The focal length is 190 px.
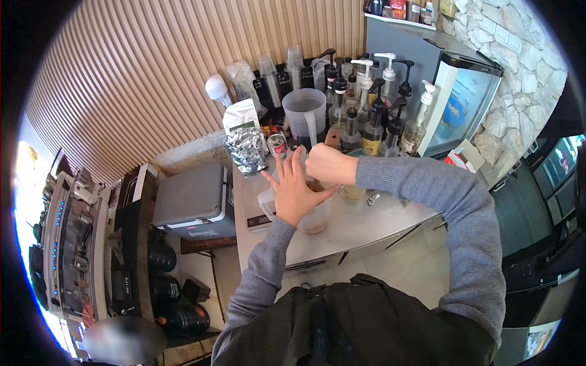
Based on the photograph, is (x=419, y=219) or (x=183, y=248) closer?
(x=419, y=219)

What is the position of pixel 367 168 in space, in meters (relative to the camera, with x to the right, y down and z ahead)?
(0.110, -0.032, 0.306)

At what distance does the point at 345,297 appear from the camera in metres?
0.30

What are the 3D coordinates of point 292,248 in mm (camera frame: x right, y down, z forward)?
(-47, 258, 766)

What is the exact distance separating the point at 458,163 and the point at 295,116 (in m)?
0.61

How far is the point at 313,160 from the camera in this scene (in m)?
0.38

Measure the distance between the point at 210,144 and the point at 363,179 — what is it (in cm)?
97.0

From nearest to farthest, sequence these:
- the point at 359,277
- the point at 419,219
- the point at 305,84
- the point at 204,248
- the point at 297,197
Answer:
the point at 297,197 → the point at 359,277 → the point at 419,219 → the point at 305,84 → the point at 204,248

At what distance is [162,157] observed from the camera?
37.85 inches

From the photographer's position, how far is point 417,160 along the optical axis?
265mm

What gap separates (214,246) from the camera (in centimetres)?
114.6

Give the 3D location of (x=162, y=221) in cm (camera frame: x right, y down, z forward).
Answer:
(-75.6, 18.6, 79.3)

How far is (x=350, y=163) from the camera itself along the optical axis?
0.33m

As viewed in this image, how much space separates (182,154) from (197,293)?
3.511 ft

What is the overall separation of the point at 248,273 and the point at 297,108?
598mm

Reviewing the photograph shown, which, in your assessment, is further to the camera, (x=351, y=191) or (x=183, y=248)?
(x=183, y=248)

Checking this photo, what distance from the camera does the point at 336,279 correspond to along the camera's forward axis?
4.597 feet

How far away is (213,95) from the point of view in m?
0.62

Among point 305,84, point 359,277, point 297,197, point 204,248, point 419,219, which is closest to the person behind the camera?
point 297,197

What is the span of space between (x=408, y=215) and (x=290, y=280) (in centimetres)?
105.5

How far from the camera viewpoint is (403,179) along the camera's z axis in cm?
27.0

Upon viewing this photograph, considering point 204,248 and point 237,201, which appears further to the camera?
point 204,248

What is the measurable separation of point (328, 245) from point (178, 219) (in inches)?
29.66
